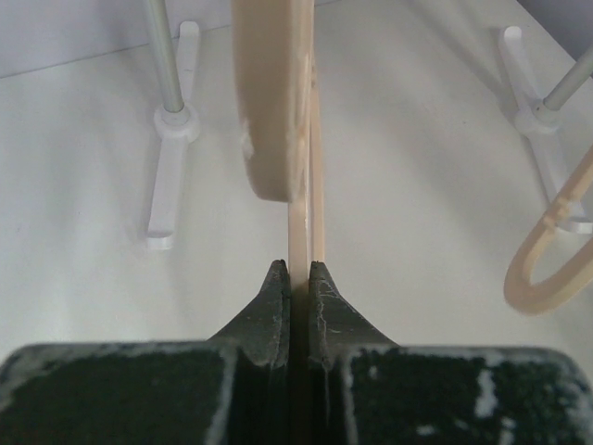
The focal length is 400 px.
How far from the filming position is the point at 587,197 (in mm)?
528

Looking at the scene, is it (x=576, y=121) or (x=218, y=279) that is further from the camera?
(x=576, y=121)

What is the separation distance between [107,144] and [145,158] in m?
0.06

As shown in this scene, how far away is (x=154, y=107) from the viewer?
56.3 centimetres

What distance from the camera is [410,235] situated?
1.617ft

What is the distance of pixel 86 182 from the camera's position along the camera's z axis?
506 mm

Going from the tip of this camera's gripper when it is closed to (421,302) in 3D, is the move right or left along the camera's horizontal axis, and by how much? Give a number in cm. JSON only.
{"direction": "right", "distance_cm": 14.2}

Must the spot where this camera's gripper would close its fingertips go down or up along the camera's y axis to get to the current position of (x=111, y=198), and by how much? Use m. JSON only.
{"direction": "up", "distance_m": 0.048}

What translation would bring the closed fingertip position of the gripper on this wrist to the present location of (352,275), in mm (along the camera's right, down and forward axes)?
(64, 44, 317)

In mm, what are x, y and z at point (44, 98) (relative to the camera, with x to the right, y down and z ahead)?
(-353, -173, 562)

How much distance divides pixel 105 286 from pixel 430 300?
370 mm

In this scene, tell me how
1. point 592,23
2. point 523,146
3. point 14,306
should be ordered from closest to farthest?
point 14,306
point 523,146
point 592,23

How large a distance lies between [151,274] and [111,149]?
0.618 ft

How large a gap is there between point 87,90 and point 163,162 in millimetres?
181

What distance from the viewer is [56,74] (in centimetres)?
58.2

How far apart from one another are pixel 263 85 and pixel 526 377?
0.07 metres

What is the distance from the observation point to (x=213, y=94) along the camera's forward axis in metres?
0.58

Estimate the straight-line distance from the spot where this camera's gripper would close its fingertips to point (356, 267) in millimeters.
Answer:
331

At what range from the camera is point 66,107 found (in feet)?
1.83

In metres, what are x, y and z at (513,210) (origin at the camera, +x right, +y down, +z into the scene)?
(0.287, -0.015, 0.516)

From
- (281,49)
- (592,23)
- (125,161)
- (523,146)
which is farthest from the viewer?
(592,23)

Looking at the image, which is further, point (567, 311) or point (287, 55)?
point (567, 311)

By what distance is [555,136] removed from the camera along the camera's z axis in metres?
0.56

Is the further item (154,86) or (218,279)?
(154,86)

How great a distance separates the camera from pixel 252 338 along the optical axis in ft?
0.26

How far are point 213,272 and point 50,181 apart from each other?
24.4 centimetres

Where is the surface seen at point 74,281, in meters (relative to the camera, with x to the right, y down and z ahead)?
(-0.249, 0.066, 0.450)
